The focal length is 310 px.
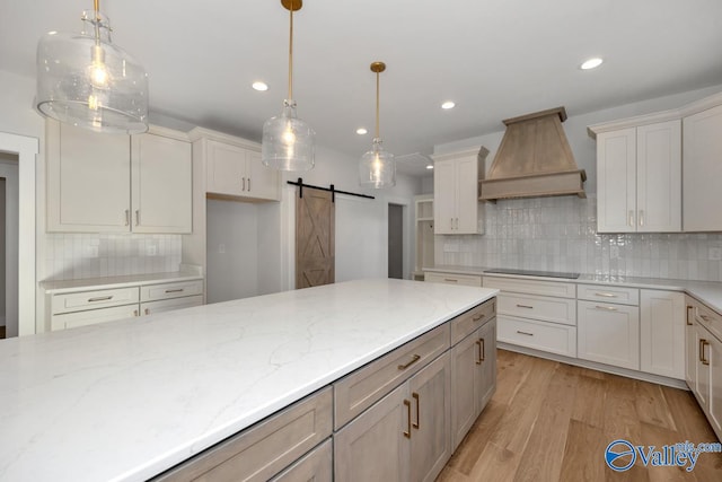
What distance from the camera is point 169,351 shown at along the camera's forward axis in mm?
1040

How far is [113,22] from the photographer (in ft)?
6.42

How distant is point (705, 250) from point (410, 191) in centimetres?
437

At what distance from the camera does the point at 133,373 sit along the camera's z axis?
875 mm

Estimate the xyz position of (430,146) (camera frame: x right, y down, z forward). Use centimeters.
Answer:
(104, -141, 457)

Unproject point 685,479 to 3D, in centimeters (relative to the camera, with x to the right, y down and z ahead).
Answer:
(174, 128, 165)

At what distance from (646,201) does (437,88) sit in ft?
7.22

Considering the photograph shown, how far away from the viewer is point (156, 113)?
10.9 ft

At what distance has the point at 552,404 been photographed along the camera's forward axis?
237 cm

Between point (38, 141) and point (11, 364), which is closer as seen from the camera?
point (11, 364)

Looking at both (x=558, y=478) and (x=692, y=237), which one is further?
(x=692, y=237)

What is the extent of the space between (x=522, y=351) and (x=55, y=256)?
472cm

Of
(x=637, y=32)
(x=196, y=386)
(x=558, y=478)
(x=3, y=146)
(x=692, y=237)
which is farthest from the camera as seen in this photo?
(x=692, y=237)

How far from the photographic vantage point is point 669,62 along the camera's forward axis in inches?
94.3

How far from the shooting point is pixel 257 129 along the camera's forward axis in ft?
12.6

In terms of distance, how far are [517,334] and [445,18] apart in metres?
3.04

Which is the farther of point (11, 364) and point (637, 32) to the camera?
point (637, 32)

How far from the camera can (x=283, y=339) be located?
3.85 ft

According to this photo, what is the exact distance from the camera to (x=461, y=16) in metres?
1.90

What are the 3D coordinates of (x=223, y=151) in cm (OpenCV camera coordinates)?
(-152, -99, 340)

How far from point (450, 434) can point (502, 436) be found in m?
0.61

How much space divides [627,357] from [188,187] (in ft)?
15.0

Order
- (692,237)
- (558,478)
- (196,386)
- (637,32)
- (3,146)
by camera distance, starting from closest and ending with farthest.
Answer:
(196,386) → (558,478) → (637,32) → (3,146) → (692,237)
